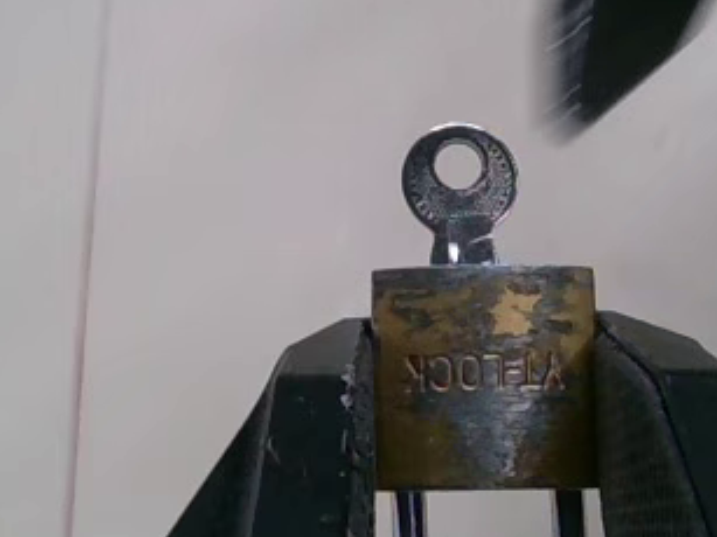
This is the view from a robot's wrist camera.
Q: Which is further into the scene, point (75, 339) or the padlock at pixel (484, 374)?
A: point (75, 339)
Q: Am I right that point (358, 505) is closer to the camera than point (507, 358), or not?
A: yep
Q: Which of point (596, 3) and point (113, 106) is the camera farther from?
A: point (113, 106)
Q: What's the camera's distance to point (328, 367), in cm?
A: 8.2
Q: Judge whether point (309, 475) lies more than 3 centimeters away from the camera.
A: yep
